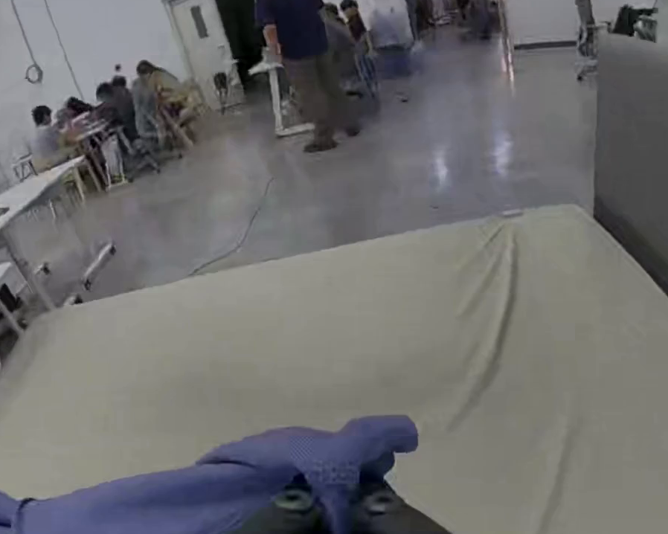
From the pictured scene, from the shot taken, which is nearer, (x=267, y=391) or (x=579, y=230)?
(x=267, y=391)

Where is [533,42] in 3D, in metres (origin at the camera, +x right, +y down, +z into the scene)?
(3.271, -3.754, 5.894)

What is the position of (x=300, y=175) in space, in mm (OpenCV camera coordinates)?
(-258, -697, 3180)

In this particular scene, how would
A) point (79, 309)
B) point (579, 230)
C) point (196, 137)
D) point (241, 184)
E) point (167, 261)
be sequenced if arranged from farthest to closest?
1. point (196, 137)
2. point (241, 184)
3. point (167, 261)
4. point (79, 309)
5. point (579, 230)

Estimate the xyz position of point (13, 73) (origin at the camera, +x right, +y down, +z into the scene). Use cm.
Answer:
(-573.1, -358.6, 568.7)

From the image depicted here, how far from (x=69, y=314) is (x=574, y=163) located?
2917 mm

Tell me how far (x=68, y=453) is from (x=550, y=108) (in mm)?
4215

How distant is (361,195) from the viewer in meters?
2.650

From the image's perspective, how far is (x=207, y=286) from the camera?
1234 millimetres

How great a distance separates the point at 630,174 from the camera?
857 mm

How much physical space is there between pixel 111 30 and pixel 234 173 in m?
4.525

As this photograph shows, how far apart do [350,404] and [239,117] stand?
555.0 cm

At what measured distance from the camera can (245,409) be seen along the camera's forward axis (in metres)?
0.811

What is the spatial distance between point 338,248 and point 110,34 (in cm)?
680.2

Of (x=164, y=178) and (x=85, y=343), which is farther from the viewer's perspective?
(x=164, y=178)

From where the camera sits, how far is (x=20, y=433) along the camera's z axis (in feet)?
2.862

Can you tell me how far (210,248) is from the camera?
2.516 meters

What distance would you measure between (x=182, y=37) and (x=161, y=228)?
14.816ft

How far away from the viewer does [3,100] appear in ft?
19.455

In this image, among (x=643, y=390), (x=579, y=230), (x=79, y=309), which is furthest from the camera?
(x=79, y=309)

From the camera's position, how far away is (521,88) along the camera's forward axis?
415.1cm

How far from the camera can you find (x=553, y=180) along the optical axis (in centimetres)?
234.8

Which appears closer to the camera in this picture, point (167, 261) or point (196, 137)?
point (167, 261)
